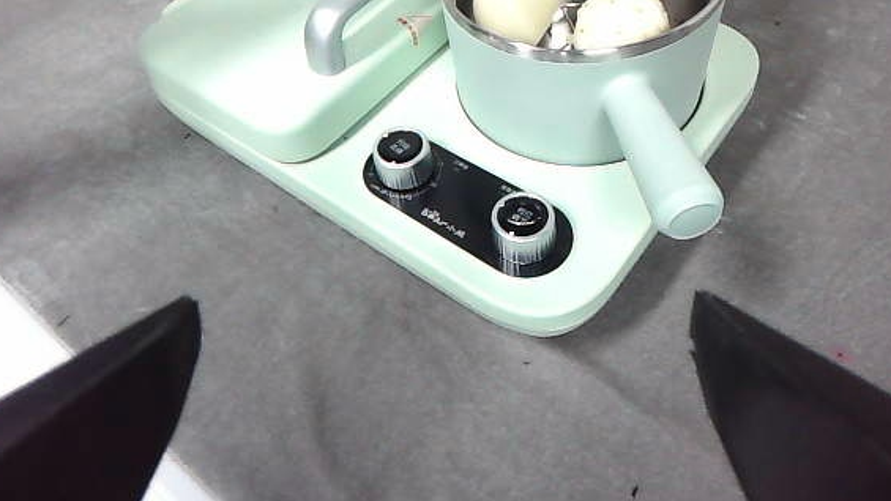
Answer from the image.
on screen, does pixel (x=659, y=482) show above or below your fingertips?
Below.
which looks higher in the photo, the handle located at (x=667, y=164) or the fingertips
The handle located at (x=667, y=164).
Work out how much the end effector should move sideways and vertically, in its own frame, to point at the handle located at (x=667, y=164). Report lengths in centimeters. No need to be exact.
Right: 10 centimeters; down: 5 centimeters.
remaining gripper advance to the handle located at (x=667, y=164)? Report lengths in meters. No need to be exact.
Roughly 0.19 meters.
